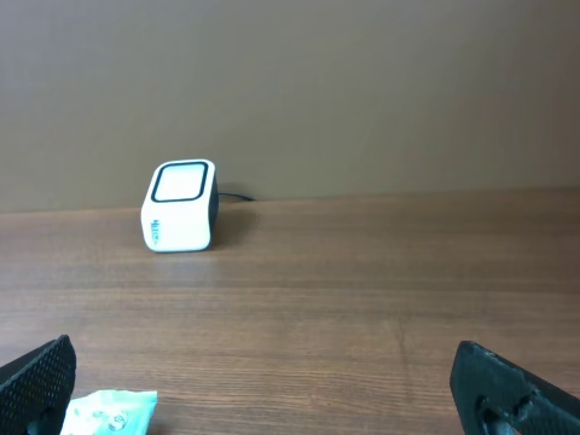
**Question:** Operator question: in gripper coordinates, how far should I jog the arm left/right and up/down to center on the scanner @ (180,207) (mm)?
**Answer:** left 108; down 127

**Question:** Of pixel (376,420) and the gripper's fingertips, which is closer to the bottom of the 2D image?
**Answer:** pixel (376,420)

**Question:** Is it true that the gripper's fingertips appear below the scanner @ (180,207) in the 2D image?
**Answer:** yes

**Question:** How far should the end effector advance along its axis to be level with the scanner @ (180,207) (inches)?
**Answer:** 15.3

